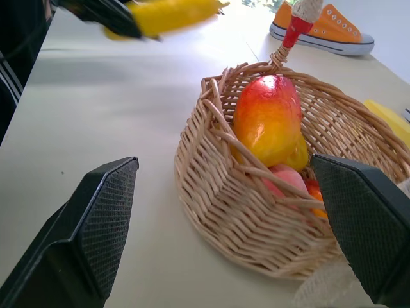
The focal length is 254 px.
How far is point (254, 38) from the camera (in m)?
0.627
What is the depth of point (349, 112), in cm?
27.3
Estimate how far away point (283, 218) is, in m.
0.161
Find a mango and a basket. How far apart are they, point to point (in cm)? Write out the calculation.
Mango: pixel (269, 118), depth ≈ 20.3 cm
Basket: pixel (257, 224), depth ≈ 17.2 cm
Gap in the image plane ≈ 7.8 cm
Depth gap = 20.3 - 17.2 = 3.1 cm
Distance = sqrt(gap in the image plane^2 + depth gap^2) = sqrt(7.8^2 + 3.1^2) = 8.4 cm
